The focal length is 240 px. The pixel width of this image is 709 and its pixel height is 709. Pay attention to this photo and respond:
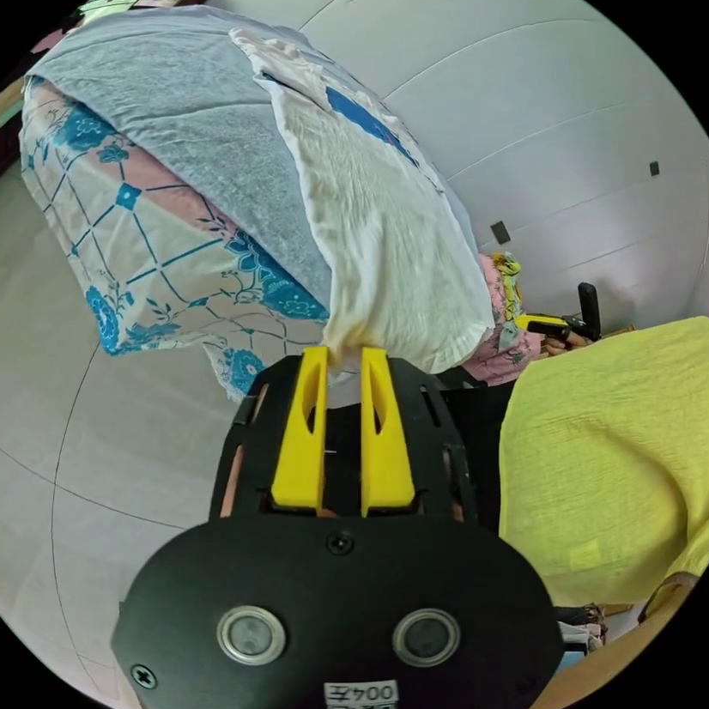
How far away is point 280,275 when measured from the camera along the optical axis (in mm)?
163

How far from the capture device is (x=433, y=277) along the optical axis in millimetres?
361

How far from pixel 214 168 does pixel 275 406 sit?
17.3cm

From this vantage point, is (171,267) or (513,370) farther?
(513,370)

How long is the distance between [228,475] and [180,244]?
0.477ft

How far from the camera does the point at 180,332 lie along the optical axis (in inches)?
8.30

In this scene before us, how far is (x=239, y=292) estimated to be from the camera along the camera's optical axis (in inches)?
6.84

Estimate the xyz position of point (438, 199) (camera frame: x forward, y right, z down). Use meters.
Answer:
(0.565, 0.235, -0.422)

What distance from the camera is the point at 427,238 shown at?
40.1 cm

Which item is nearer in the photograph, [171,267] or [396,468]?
[396,468]

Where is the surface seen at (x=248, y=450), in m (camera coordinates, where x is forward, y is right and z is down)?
(0.069, -0.033, 0.031)

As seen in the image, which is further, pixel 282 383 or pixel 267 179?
pixel 267 179

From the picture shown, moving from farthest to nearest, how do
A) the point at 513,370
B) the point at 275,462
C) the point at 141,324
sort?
the point at 513,370
the point at 141,324
the point at 275,462

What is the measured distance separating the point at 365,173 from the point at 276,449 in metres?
0.374

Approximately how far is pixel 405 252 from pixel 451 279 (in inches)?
6.92

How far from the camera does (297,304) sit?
0.610 feet

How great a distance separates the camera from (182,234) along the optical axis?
0.120 metres

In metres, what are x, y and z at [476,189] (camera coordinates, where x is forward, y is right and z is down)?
(0.992, 0.643, -0.844)

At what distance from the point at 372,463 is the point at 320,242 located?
0.170 meters

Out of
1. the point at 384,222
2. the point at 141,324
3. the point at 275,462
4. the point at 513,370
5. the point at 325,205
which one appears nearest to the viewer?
the point at 275,462

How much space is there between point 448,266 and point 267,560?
508mm

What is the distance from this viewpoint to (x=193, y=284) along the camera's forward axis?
0.145m

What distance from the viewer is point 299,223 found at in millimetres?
175
